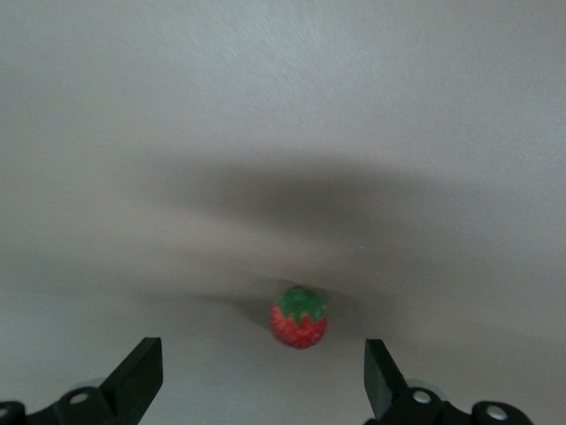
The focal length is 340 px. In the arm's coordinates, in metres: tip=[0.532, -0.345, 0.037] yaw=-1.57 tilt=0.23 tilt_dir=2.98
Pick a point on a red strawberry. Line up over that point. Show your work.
Red strawberry: at (297, 314)
Going straight down, the gripper lands at: (268, 313)
Gap right in the image ≈ 0.016 m
Gap up in the image ≈ 0.003 m
Image right, in the arm's axes = (cos(yaw), sin(yaw)) = (cos(-1.57), sin(-1.57)) = (0.001, -1.000)
Image up, in the arm's axes = (-sin(yaw), cos(yaw)) = (1.000, 0.001)
Move = gap right * image right + gap up * image up = 0.016 * (0.001, -1.000) + 0.003 * (1.000, 0.001) = (0.003, -0.016) m
New position = tip + move = (0.532, -0.345) + (0.003, -0.016) = (0.535, -0.361) m
Distance to move = sqrt(0.003^2 + (-0.016)^2) = 0.016 m
Lined up before the move (within 0.02 m)? 0.016 < 0.02, so yes
